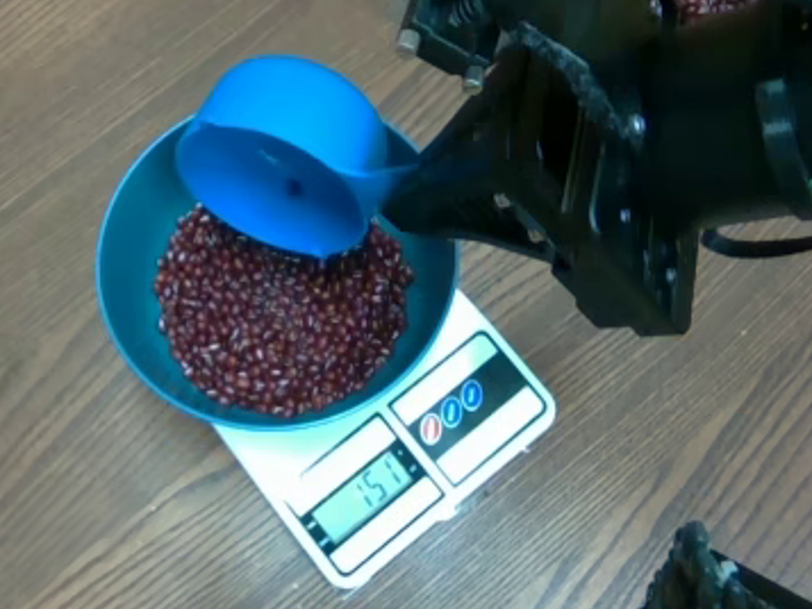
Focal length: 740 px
Would a 20cm slot accommodate the blue scoop @ [287, 167] widthwise? -> Yes.
How far into the scene is the scale, counting from the camera in cm? -> Around 39cm.
Work out how far the blue scoop @ [287, 167] is from the camera's viewpoint. [cm] -> It's about 29cm away.
